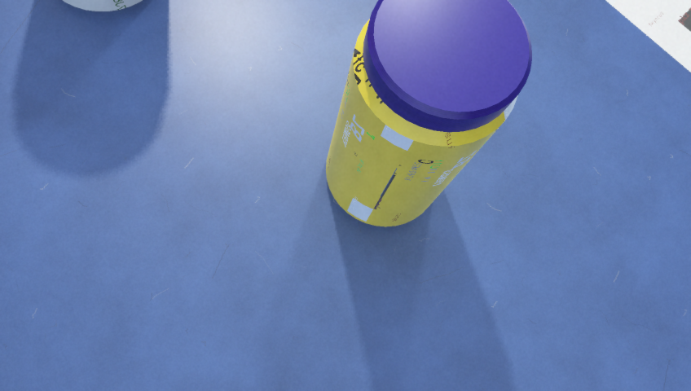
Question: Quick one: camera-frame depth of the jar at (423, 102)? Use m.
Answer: 0.204 m

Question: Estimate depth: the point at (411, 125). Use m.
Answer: 0.219 m

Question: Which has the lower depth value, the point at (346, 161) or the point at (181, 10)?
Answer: the point at (346, 161)

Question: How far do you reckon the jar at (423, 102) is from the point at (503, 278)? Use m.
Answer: 0.171 m

